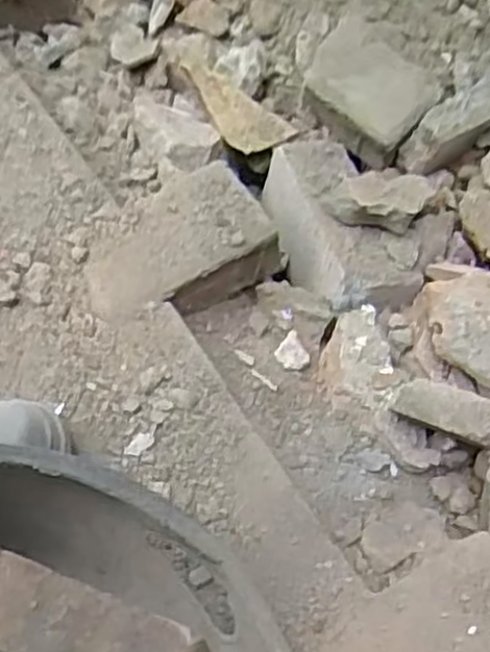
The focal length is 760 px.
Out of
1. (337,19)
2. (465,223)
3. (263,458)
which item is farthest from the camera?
(337,19)

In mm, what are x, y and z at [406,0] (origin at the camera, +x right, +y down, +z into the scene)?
(185, -361, 899)

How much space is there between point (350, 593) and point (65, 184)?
0.458m

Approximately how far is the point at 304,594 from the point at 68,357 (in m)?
0.286

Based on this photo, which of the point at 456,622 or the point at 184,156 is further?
the point at 184,156

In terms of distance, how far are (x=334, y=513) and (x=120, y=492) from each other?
0.201 meters

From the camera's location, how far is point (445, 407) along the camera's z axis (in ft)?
2.003

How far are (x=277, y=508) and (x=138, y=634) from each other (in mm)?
180

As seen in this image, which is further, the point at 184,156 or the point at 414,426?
the point at 184,156

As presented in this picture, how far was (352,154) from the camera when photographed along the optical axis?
2.757 ft

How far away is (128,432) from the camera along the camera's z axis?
626mm

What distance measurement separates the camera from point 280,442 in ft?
2.141

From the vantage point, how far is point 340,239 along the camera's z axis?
2.396 feet

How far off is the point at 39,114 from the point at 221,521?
46.0 cm

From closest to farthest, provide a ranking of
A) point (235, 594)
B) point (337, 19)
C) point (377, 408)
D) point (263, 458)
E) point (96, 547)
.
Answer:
point (235, 594), point (96, 547), point (263, 458), point (377, 408), point (337, 19)

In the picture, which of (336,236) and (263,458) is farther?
(336,236)

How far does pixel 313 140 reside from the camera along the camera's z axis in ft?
2.783

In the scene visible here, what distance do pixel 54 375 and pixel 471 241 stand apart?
1.357ft

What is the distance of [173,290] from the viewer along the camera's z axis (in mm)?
696

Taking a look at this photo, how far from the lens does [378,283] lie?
715 mm

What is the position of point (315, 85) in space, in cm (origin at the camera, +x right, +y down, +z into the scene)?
(7.7, -24.7, 83.7)

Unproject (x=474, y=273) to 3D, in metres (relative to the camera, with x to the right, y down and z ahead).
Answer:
(0.221, -0.050, 0.721)

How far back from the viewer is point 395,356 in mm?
715
